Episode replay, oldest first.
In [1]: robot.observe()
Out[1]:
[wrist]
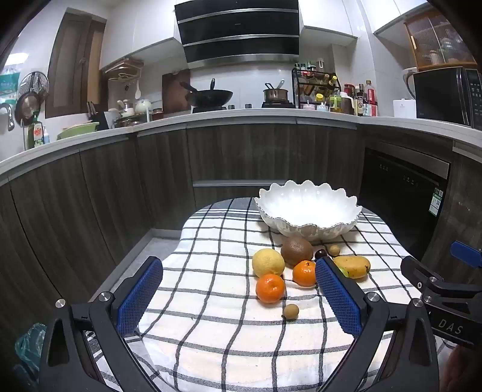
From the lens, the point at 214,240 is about 434 mm away.
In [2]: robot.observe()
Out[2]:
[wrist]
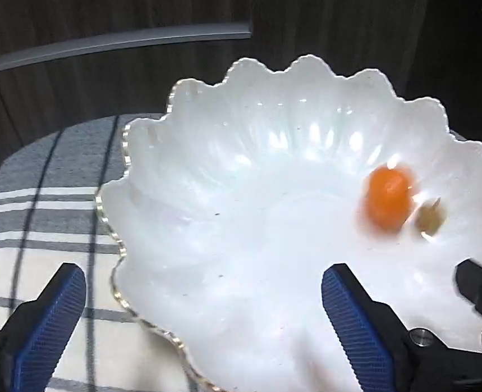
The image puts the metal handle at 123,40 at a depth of 623 mm.
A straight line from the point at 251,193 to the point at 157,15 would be 509 mm long.
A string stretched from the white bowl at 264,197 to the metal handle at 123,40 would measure 534 mm.
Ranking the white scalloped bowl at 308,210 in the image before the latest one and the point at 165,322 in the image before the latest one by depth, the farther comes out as the white scalloped bowl at 308,210 in the image before the latest one.
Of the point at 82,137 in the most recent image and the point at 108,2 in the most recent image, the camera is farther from the point at 108,2 in the most recent image.
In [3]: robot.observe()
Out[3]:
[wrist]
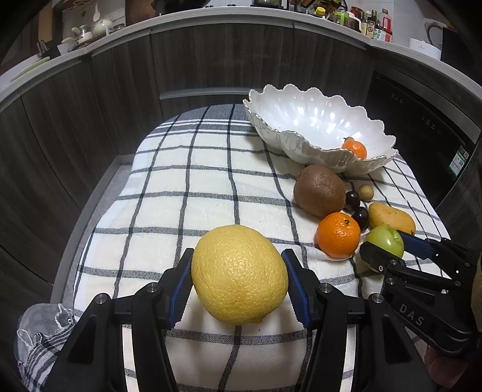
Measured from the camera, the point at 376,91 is 534 mm away.
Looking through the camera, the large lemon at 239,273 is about 80 mm away.
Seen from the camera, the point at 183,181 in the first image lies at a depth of 1069 mm.
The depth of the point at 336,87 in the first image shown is 1021 mm.
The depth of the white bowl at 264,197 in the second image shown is 277 mm.
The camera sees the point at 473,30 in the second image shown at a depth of 497 mm.
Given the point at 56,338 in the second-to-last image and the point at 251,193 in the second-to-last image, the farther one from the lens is the point at 251,193 in the second-to-last image.
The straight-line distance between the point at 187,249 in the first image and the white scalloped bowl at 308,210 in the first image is 362 mm.
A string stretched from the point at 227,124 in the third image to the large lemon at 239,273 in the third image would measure 334 mm.
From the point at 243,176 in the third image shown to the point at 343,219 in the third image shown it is 139 mm.
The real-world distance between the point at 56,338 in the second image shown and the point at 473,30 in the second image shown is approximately 742 mm.
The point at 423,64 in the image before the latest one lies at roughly 690 mm from the camera.
